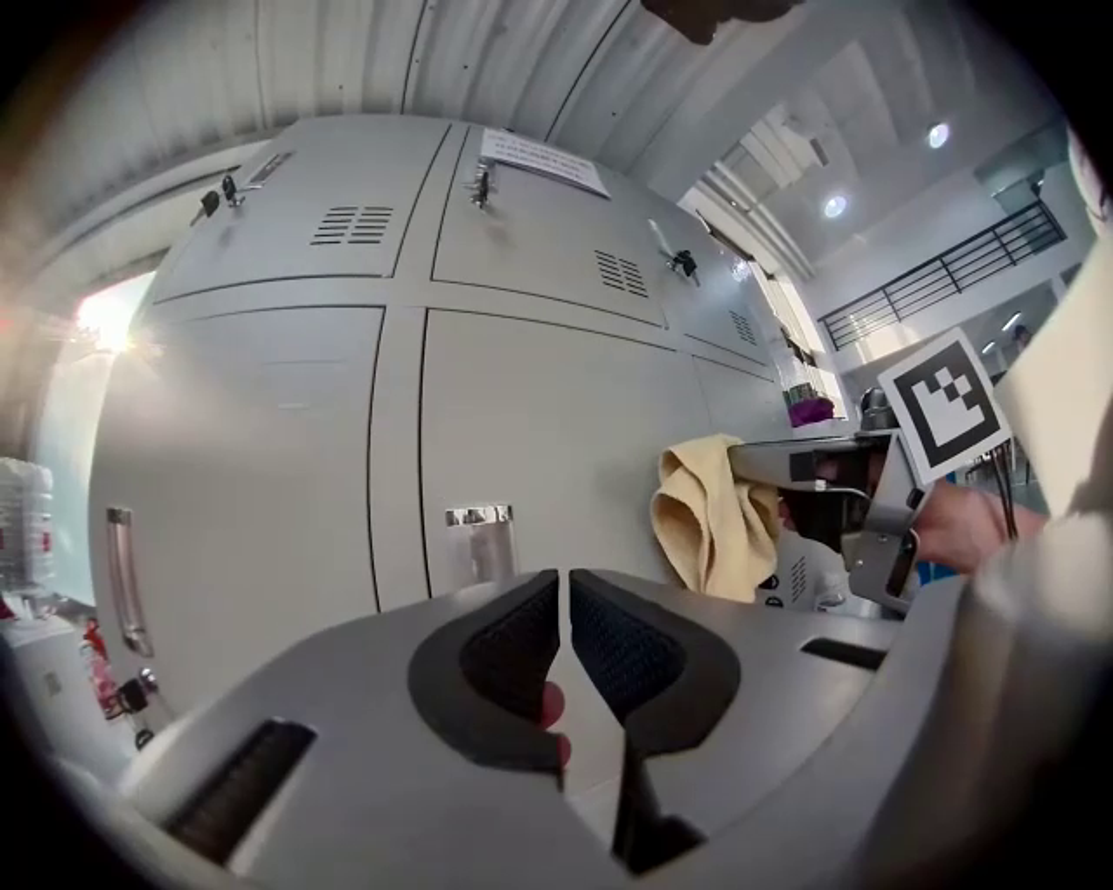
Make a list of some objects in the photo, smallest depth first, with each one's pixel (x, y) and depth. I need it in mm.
1. grey metal locker: [564, 428], 194 mm
2. grey metal locker: [538, 235], 237 mm
3. grey metal locker: [741, 404], 320 mm
4. grey metal locker: [717, 310], 366 mm

